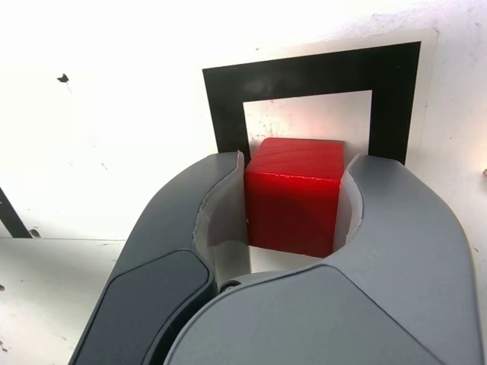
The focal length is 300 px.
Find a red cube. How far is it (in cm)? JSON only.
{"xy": [293, 175], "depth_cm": 11.6}
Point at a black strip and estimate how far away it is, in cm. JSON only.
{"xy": [384, 70], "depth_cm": 13.2}
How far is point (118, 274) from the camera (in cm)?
7.2
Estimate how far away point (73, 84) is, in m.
0.163
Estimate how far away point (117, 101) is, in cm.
16.3
